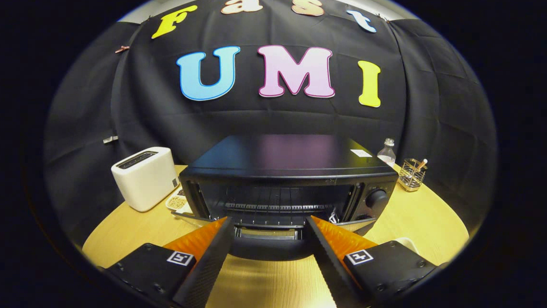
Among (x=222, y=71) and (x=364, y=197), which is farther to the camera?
(x=222, y=71)

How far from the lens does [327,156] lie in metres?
0.237

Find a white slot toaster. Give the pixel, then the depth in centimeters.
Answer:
(145,177), 32.0 centimeters

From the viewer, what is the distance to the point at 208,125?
660 millimetres

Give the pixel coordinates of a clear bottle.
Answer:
[388,152]

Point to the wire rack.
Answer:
(274, 206)

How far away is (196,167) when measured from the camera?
20.5cm

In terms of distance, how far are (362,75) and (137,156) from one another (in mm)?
1050

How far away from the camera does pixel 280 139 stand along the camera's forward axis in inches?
13.45

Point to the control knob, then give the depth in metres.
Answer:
[376, 198], 0.180 metres

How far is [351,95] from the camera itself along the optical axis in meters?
0.662

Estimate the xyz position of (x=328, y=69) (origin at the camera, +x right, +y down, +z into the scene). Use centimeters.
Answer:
(26.0, -45.8, 60.9)

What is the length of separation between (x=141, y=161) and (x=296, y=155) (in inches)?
15.88

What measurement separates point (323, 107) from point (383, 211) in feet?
1.833

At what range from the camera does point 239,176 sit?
0.184 meters

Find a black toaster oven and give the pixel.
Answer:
[289,158]

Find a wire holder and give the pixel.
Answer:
(411, 174)

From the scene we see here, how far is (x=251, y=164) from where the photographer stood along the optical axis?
0.215 m

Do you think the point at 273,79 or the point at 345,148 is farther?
the point at 273,79

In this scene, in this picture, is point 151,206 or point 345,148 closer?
point 345,148

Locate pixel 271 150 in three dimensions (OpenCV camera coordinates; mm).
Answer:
(-4, -8, 270)

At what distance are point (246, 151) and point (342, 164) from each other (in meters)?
0.159

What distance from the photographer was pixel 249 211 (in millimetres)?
320
